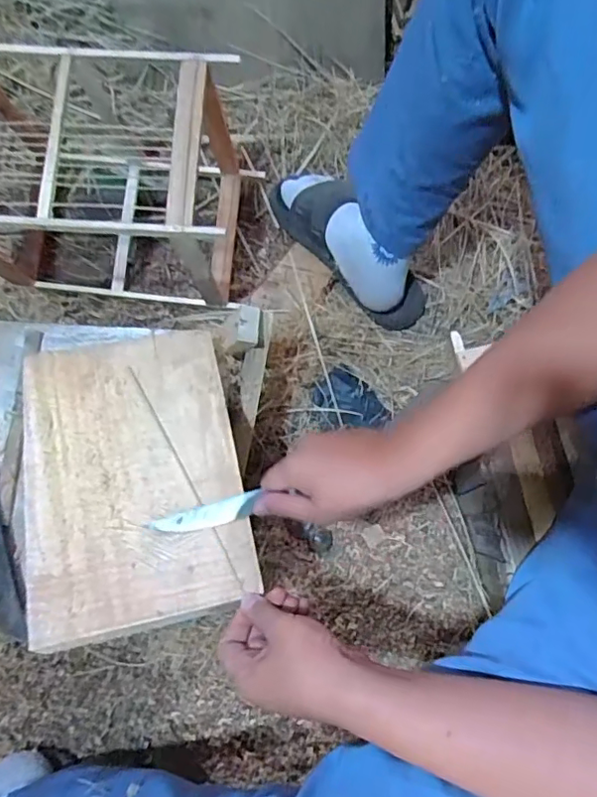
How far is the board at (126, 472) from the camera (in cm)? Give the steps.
Endpoints: (142, 336), (140, 630)
Actual span ≈ 27.6 cm
Apparent span = √((142 − 140)² + (630 − 336)²) = 294 px
Focal length ≈ 550 px
Depth = focal length × actual span / apparent span = 550 × 27.6 / 294 = 51.6 cm
